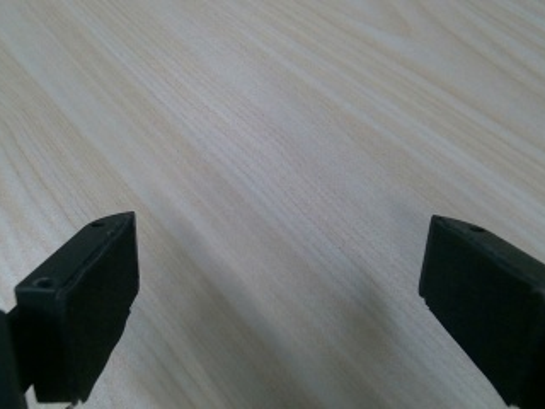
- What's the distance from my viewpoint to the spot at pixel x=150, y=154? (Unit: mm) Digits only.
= 141
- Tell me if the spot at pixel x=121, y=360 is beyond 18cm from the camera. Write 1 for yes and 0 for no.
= 0
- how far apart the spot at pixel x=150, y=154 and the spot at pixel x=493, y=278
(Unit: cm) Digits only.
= 11.7
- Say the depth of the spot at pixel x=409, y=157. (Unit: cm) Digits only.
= 14.8
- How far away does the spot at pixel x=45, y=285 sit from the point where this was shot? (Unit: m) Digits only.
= 0.062
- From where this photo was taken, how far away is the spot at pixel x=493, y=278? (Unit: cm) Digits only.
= 7.7
